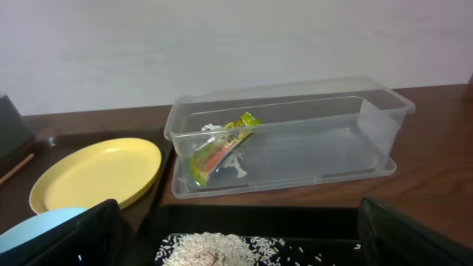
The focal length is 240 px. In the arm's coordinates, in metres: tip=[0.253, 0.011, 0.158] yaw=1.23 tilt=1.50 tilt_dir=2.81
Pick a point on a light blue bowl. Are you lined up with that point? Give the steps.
Light blue bowl: at (41, 222)
Where the gripper would land if lowered vertically: below the picture
Gap right in the picture ≈ -0.225 m
Gap up in the picture ≈ 0.111 m
Picture right, in the arm's axes = (cos(yaw), sin(yaw)) = (cos(1.23), sin(1.23)) = (0.334, 0.942)
Picture up, in the arm's axes = (-sin(yaw), cos(yaw)) = (-0.942, 0.334)
Move = gap right · picture right + gap up · picture up = -0.225 · (0.334, 0.942) + 0.111 · (-0.942, 0.334) = (-0.180, -0.175) m
Goal = tip + move = (0.253, 0.011) + (-0.180, -0.175) = (0.073, -0.164) m
Length of the move = √((-0.180)² + (-0.175)²) = 0.251 m
Lined up (within 0.02 m)? 0.251 ≥ 0.02, so no
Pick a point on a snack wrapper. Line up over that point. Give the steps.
Snack wrapper: at (209, 155)
Where the gripper would land if lowered vertically: below the picture
Gap right in the picture ≈ -0.048 m
Gap up in the picture ≈ 0.211 m
Picture right, in the arm's axes = (cos(yaw), sin(yaw)) = (cos(1.23), sin(1.23)) = (0.334, 0.942)
Picture up, in the arm's axes = (-sin(yaw), cos(yaw)) = (-0.942, 0.334)
Move = gap right · picture right + gap up · picture up = -0.048 · (0.334, 0.942) + 0.211 · (-0.942, 0.334) = (-0.215, 0.025) m
Goal = tip + move = (0.253, 0.011) + (-0.215, 0.025) = (0.038, 0.036) m
Length of the move = √((-0.215)² + 0.025²) = 0.216 m
Lined up already (within 0.02 m)? 0.216 ≥ 0.02, so no
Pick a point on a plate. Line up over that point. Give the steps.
Plate: at (109, 170)
Where the gripper would land if lowered vertically: below the picture
Gap right in the picture ≈ -0.229 m
Gap up in the picture ≈ 0.251 m
Picture right, in the arm's axes = (cos(yaw), sin(yaw)) = (cos(1.23), sin(1.23)) = (0.334, 0.942)
Picture up, in the arm's axes = (-sin(yaw), cos(yaw)) = (-0.942, 0.334)
Move = gap right · picture right + gap up · picture up = -0.229 · (0.334, 0.942) + 0.251 · (-0.942, 0.334) = (-0.313, -0.132) m
Goal = tip + move = (0.253, 0.011) + (-0.313, -0.132) = (-0.060, -0.121) m
Length of the move = √((-0.313)² + (-0.132)²) = 0.340 m
Lined up already (within 0.02 m)? 0.340 ≥ 0.02, so no
